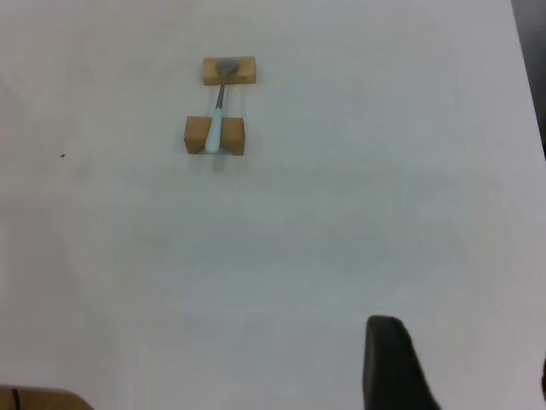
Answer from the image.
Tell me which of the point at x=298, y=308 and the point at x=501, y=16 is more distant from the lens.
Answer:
the point at x=501, y=16
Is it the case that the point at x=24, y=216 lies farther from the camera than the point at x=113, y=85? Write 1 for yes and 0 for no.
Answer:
0
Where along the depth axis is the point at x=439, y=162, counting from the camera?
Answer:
56.1 cm
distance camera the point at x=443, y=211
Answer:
53.1 cm
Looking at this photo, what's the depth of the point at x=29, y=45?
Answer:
66.6 cm
